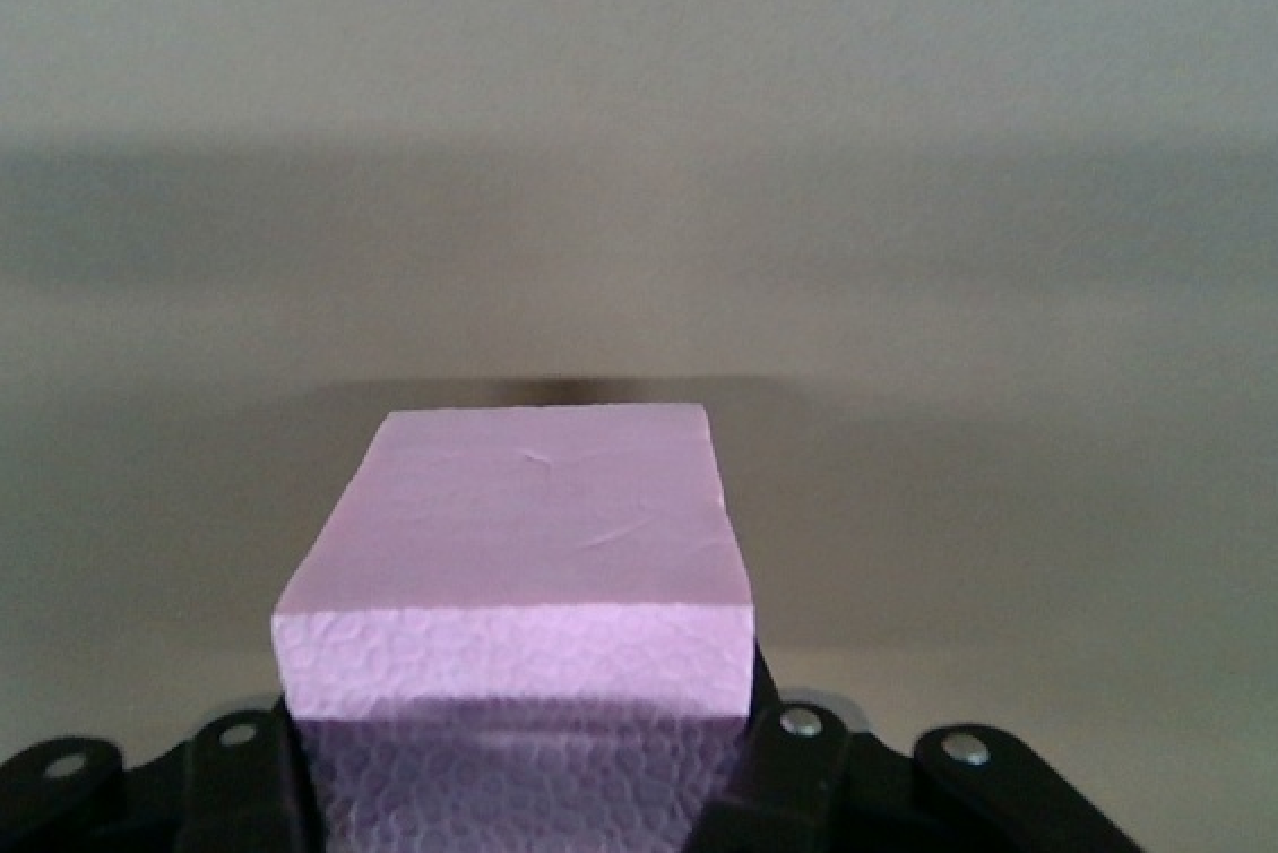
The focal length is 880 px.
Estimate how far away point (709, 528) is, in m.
0.12
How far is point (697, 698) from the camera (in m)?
0.11
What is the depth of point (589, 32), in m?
0.17
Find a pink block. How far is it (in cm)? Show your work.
Pixel: (514, 618)
Opposite edges: (274, 633), (751, 626)
Span in pixels = √((751 - 274)² + (633 - 626)²) = 477 px
True span ≈ 6.0 cm
Depth = focal length × true span / span in pixels = 880 × 6.0 / 477 = 11.1 cm
